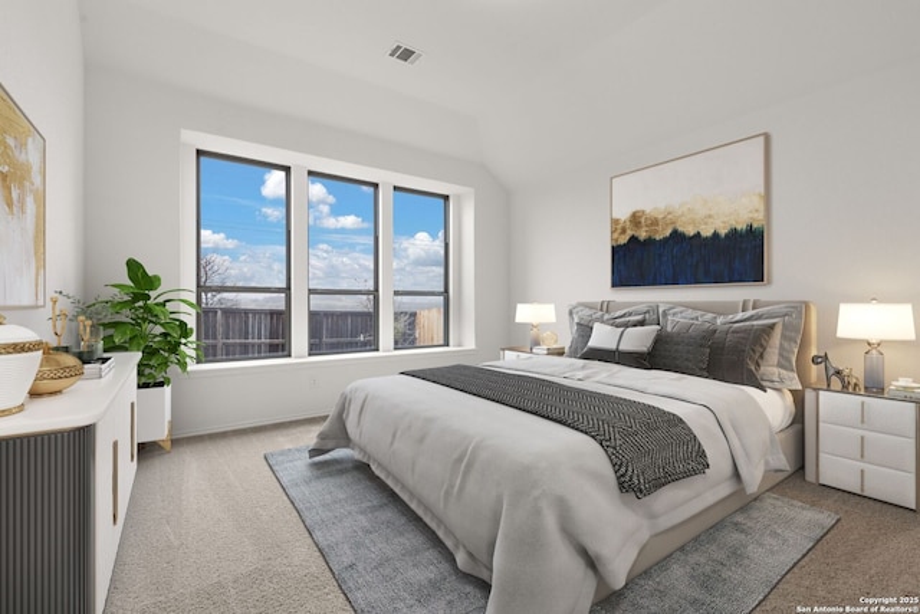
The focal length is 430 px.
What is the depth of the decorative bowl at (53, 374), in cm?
146.8
